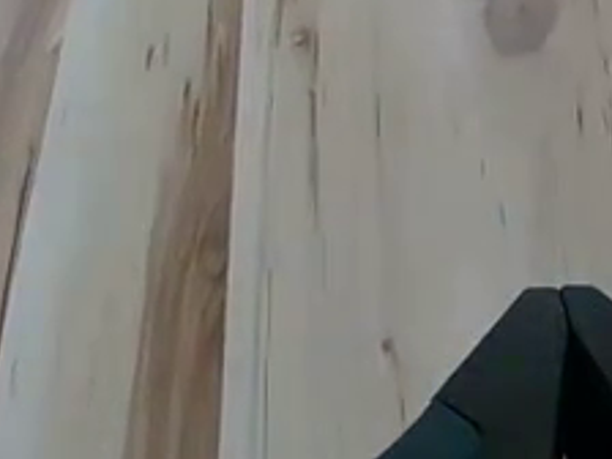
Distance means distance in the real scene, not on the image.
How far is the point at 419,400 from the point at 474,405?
85 millimetres

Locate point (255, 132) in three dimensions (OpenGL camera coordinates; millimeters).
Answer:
(-10, 21, -196)

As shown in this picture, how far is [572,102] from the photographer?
0.18 meters

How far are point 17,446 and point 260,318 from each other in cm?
4.7

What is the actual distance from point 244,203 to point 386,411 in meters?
0.06

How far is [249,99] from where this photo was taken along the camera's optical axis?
0.660 ft

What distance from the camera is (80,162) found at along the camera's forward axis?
20.4 cm

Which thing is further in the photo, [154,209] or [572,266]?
[154,209]

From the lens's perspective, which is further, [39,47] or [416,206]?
[39,47]

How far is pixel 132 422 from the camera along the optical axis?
168 mm

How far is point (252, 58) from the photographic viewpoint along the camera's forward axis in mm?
208

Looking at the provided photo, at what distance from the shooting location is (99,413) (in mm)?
171

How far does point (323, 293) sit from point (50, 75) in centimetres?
9.3

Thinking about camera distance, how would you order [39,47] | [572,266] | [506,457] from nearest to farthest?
[506,457] → [572,266] → [39,47]

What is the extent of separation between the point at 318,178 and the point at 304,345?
1.45 inches

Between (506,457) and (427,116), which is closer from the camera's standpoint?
(506,457)

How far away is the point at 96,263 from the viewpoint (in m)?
0.19

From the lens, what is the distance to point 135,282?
0.18 m

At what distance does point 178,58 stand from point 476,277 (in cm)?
9.2

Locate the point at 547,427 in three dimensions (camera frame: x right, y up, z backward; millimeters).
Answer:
(19, -15, -67)

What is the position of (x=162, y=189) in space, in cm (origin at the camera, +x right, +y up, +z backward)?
(-2.9, 0.9, -19.4)

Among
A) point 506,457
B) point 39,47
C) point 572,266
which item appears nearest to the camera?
point 506,457

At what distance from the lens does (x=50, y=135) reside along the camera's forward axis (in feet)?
0.69
